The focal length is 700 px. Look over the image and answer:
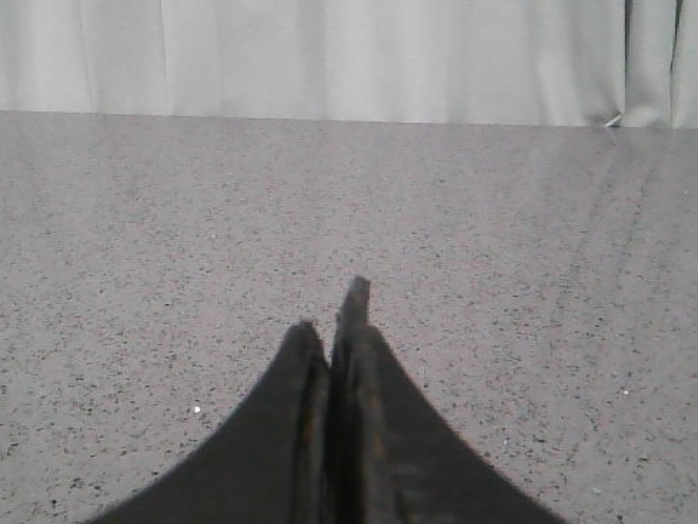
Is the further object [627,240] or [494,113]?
[494,113]

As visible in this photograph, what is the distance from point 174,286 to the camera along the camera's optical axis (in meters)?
0.475

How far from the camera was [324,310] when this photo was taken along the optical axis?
0.452 metres

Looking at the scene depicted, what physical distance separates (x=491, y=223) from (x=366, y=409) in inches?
19.69

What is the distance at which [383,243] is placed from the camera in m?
0.537

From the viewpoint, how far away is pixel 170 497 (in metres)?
0.065

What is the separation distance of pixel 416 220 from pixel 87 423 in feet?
1.012

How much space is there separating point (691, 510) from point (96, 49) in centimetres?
73.0

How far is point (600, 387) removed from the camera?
15.33 inches

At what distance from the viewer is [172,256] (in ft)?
1.678

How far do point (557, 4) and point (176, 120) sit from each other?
44.7cm

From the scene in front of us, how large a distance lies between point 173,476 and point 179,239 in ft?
1.585

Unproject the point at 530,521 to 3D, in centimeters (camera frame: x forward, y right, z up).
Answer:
(6.5, 1.6, -2.3)

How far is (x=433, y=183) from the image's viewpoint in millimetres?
647

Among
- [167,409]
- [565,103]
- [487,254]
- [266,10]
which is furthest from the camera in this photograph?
[565,103]

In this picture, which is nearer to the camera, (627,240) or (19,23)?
(627,240)

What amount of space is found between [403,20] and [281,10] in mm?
135

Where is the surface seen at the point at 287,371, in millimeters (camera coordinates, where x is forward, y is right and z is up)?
(98, -9, -15)

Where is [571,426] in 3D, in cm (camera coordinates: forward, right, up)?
(36.1, 11.2, -8.2)

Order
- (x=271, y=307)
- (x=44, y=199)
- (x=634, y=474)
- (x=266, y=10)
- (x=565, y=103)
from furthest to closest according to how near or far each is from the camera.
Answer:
(x=565, y=103) > (x=266, y=10) > (x=44, y=199) > (x=271, y=307) > (x=634, y=474)

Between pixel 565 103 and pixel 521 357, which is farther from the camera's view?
pixel 565 103

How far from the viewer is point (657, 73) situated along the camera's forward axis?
0.782m

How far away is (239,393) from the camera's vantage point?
37.8 centimetres
